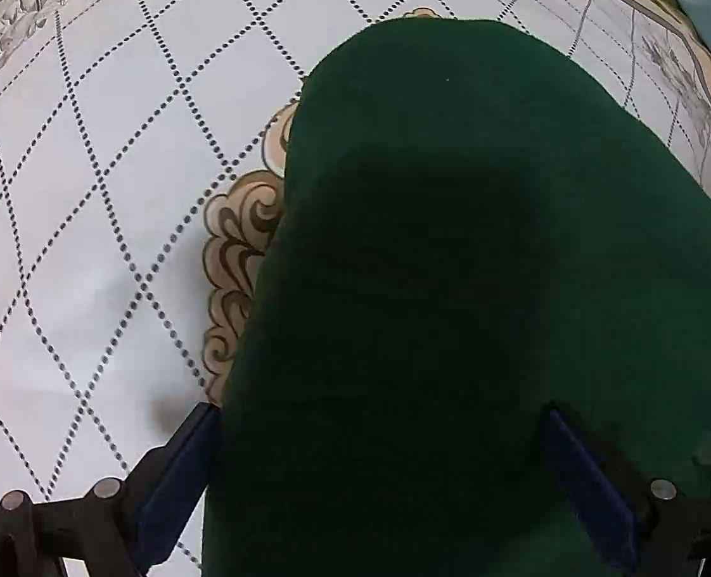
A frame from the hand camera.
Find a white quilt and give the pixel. (x=61, y=218)
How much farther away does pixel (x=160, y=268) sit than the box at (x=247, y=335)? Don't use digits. no box in this image
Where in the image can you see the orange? not in frame
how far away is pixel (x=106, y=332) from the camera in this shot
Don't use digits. fourteen centimetres
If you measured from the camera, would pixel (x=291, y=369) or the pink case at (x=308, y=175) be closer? no pink case in this image
